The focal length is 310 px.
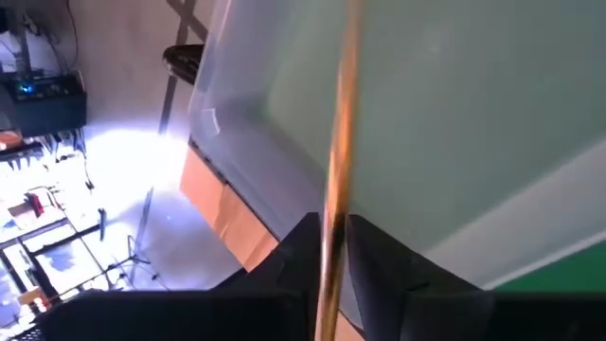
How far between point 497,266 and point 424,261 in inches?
6.06

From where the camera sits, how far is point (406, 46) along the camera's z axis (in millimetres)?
174

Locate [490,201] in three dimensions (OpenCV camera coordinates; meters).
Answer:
(0.108, 0.016, 0.177)

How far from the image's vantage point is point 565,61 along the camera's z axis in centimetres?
13.7

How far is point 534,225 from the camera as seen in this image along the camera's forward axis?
0.17 meters

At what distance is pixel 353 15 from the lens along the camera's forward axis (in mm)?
188

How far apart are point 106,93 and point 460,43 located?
245.0 centimetres

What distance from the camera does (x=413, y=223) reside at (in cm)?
21.5

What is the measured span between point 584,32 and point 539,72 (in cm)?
2.0

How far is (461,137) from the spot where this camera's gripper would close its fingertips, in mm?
112

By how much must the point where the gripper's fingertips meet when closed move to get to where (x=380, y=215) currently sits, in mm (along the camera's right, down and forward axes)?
(46, 12, 122)

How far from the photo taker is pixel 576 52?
0.438 ft

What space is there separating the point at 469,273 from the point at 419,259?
0.16 m

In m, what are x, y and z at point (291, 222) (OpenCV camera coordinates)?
(-0.011, 0.038, 0.242)

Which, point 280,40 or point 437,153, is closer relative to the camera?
point 437,153

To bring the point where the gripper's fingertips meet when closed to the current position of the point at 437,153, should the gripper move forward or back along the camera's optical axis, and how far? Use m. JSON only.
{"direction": "forward", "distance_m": 0.078}

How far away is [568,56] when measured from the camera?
5.33 inches

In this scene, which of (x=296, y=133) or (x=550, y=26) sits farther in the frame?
(x=296, y=133)

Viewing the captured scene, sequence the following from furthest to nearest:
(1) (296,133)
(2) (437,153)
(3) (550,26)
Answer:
(1) (296,133) → (2) (437,153) → (3) (550,26)

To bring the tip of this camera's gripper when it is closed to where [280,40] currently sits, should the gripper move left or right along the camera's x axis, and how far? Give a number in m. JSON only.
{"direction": "left", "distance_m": 0.028}

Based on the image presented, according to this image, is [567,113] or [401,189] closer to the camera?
[567,113]

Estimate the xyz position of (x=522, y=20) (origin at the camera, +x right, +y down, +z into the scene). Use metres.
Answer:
(0.100, -0.071, 0.140)

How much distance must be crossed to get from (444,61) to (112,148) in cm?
266.5

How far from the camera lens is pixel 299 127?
0.24m

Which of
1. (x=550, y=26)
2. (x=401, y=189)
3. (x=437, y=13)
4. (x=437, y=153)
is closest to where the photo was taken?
(x=550, y=26)

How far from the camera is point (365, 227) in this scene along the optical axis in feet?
0.30

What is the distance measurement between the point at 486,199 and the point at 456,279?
0.452ft
